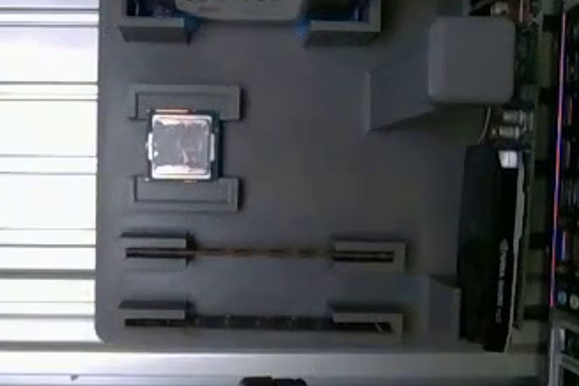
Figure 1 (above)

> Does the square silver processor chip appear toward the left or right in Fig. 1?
Left
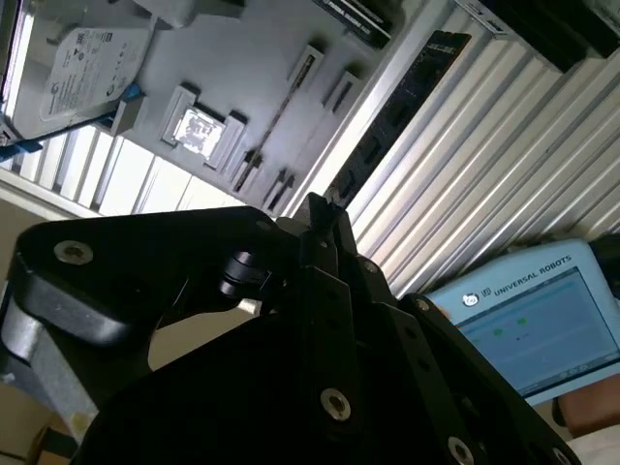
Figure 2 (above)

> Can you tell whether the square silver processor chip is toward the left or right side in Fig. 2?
Left
